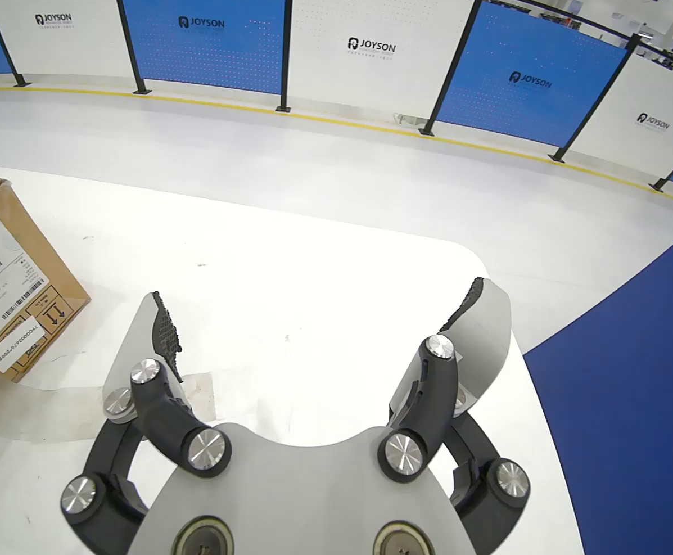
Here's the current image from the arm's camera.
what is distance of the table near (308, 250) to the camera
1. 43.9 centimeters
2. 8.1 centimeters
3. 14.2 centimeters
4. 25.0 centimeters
1.
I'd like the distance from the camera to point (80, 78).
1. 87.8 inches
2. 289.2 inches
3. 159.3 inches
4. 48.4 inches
1.
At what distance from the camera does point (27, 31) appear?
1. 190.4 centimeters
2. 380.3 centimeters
1.
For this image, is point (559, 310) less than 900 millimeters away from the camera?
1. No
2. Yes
1.
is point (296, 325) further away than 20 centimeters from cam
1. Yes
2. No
1.
